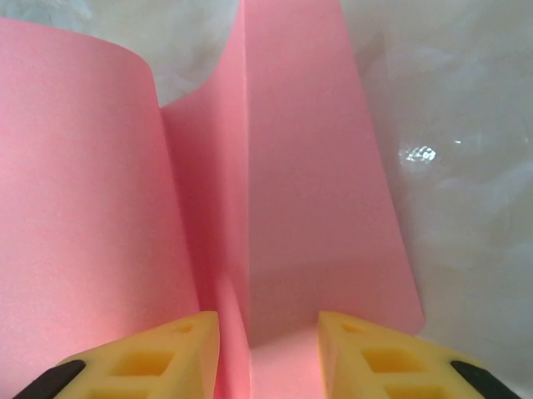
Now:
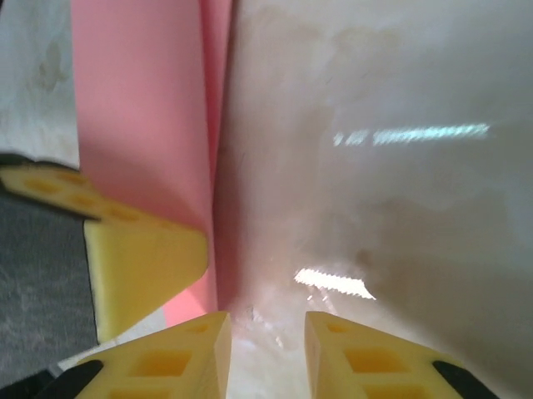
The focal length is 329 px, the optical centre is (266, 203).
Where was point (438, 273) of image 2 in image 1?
out of view
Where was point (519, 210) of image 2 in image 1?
out of view
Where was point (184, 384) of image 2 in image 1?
on the gripper
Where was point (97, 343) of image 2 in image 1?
moved
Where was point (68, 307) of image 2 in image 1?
out of view
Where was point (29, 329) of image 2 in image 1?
out of view
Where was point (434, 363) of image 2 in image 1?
on the gripper
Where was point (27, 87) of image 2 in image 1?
out of view
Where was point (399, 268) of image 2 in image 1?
out of view
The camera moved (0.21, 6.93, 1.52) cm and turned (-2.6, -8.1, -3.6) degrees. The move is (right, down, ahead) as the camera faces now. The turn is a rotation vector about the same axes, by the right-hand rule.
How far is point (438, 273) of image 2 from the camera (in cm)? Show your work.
In image 1: out of view, so can't triangulate
Estimated depth ≈ 8.8 cm
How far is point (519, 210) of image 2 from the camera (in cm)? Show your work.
In image 1: out of view, so can't triangulate
Estimated depth ≈ 7.5 cm
